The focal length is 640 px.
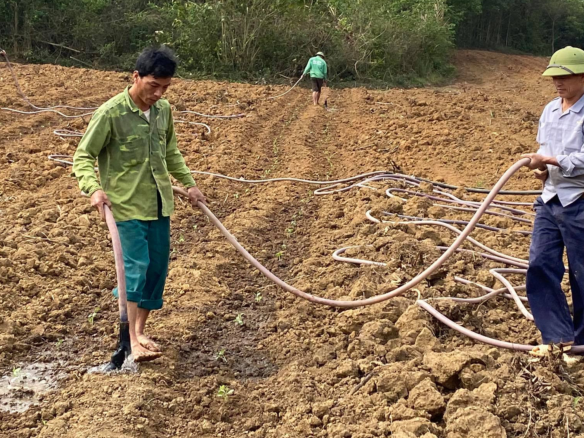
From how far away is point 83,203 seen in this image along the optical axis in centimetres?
672

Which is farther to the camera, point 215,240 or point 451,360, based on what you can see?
point 215,240

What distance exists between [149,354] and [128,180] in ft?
3.18

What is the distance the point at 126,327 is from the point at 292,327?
4.24 feet

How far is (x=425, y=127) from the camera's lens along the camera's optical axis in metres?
11.9

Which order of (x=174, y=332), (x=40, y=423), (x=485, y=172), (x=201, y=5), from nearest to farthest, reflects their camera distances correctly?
(x=40, y=423) < (x=174, y=332) < (x=485, y=172) < (x=201, y=5)

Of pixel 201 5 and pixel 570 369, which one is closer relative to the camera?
pixel 570 369

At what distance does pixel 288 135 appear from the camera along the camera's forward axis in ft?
39.3

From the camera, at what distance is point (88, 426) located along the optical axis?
10.4ft

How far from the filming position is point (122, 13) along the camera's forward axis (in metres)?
22.9

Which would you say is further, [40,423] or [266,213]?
[266,213]

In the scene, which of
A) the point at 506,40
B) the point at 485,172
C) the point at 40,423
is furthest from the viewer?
the point at 506,40

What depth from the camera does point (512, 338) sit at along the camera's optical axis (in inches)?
165

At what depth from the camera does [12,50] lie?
21.6 metres

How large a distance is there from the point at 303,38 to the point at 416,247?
17.6m

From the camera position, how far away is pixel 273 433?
3320mm

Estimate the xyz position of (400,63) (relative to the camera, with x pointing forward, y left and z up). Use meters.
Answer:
(23.98, -4.09, 5.88)

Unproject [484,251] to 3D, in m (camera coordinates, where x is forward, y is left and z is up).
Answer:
(5.34, -1.60, -0.27)

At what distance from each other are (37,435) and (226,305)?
73.9 inches

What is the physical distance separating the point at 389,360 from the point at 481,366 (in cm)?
54

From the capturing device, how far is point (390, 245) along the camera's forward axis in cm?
536

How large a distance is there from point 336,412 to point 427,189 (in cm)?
448

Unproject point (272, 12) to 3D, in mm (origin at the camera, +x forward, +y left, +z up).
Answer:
(20091, 603, 6538)
